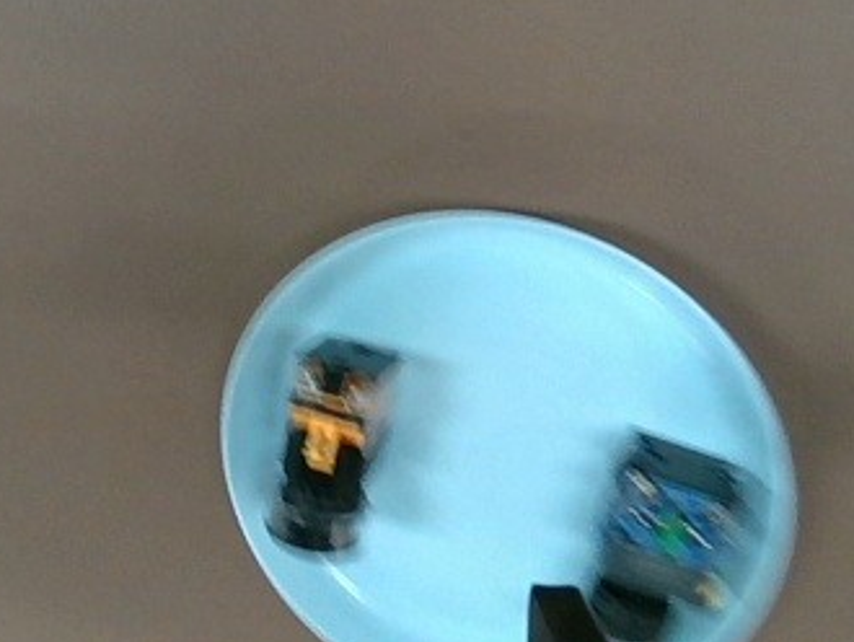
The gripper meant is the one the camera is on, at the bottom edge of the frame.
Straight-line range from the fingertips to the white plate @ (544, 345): 17.8 centimetres.
